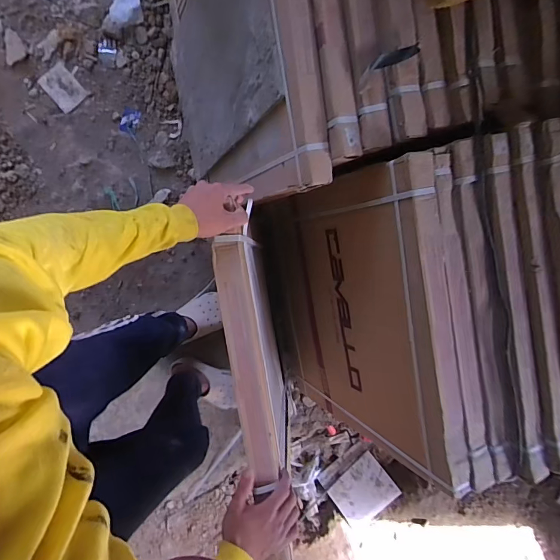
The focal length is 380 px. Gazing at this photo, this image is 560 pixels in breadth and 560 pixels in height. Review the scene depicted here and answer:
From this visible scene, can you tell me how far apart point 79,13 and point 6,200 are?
591 mm

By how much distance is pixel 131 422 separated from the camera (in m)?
1.249

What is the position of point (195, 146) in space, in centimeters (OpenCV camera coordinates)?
(-23.9, -37.9, 108.3)

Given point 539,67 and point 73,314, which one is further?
point 73,314

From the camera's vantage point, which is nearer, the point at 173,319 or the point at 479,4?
the point at 479,4

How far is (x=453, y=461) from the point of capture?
2.276 feet

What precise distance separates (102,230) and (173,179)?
80.5cm

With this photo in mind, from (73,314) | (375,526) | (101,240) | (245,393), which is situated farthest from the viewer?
(375,526)

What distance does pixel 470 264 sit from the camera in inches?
25.49

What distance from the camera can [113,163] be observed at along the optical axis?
1162mm

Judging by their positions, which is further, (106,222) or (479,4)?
(479,4)

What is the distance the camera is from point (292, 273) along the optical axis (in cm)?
107.2

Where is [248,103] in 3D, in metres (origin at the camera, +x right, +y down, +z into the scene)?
(-0.063, -0.352, 0.757)

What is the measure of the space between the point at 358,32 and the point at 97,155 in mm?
879

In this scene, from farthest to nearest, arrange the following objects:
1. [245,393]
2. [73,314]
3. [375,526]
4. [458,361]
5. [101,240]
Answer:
[375,526], [73,314], [458,361], [245,393], [101,240]

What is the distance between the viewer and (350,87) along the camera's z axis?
0.622 meters

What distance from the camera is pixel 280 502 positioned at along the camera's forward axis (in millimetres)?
611

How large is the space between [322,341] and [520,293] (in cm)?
48.5

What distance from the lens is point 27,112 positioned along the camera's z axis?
1.137m

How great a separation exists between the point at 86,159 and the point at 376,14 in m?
0.927

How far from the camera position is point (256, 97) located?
0.727m

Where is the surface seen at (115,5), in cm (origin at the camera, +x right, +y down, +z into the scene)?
(-47.7, -79.7, 110.6)

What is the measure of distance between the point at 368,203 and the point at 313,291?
1.062 ft
